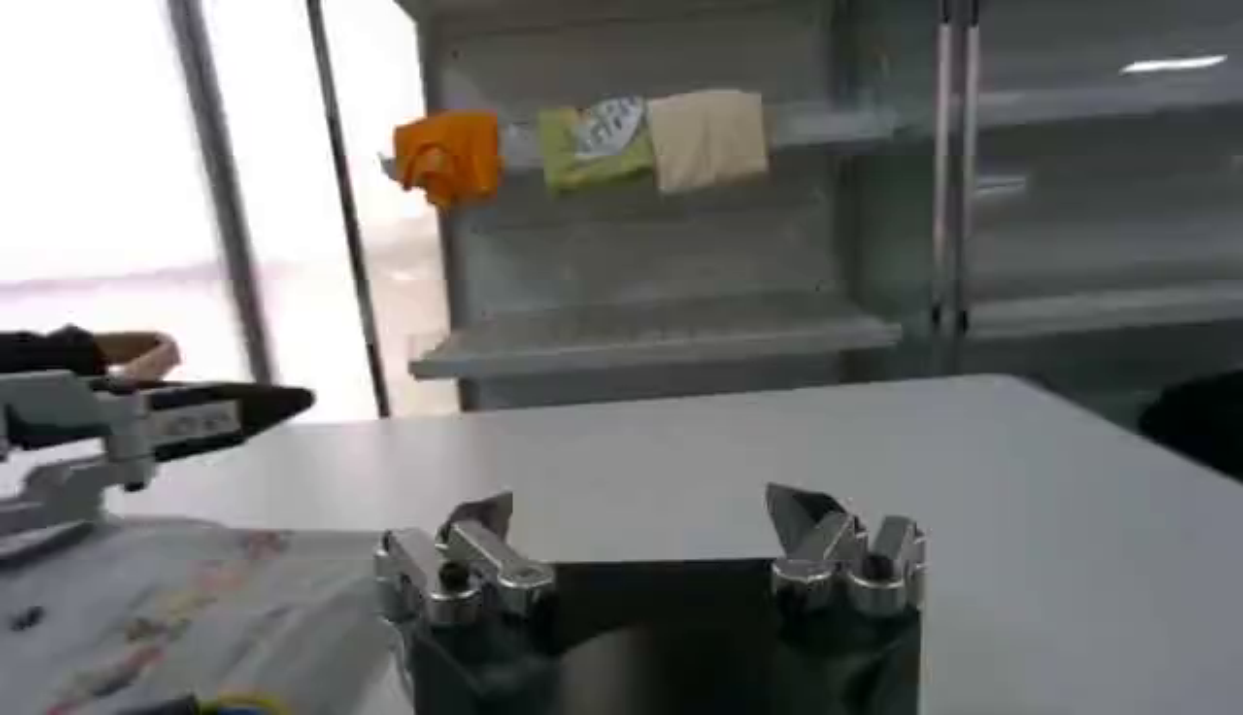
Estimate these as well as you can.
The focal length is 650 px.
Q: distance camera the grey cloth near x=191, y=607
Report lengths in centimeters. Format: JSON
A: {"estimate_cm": 34.7}
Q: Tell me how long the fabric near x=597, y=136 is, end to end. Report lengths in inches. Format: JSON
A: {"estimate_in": 7.4}
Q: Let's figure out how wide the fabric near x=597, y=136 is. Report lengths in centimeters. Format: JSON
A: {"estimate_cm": 13.0}
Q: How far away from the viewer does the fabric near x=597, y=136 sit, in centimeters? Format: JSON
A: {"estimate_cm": 109.3}
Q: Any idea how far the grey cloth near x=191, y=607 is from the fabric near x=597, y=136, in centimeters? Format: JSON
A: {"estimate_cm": 93.1}
